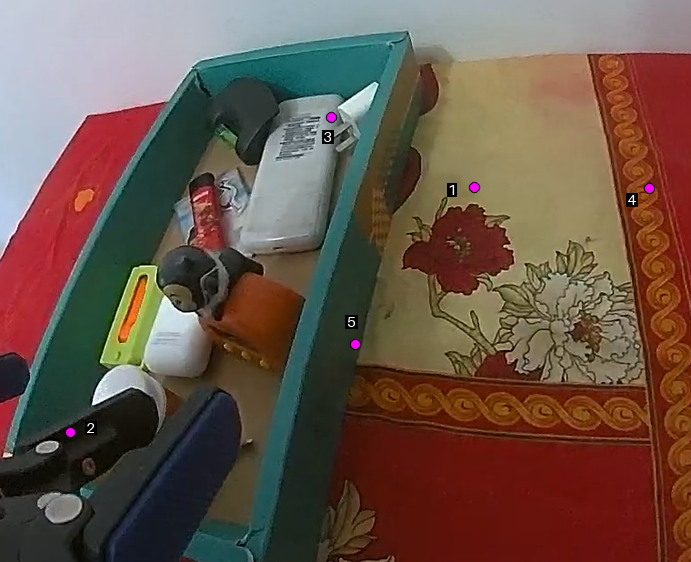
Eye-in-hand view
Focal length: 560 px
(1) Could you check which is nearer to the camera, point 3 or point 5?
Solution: Point 5
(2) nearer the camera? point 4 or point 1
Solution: Point 4
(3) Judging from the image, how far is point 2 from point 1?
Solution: 0.254m
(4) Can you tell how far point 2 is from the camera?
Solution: 0.143m
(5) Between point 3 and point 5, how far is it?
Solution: 0.169m
